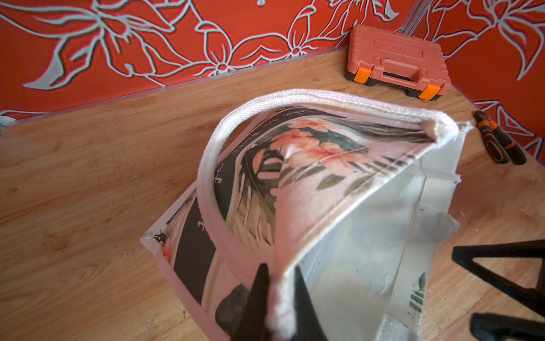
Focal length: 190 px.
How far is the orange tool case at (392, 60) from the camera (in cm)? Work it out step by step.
Actual size ≈ 26.9 cm
Endpoints: (349, 50), (448, 75)
Size in the image = √((448 − 349)² + (75 − 50)²) = 102 px
Distance = focal length × actual size / size in the image = 190 × 26.9 / 102 = 50.1 cm
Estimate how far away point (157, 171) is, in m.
0.378
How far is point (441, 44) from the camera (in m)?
0.646
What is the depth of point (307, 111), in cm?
17.0
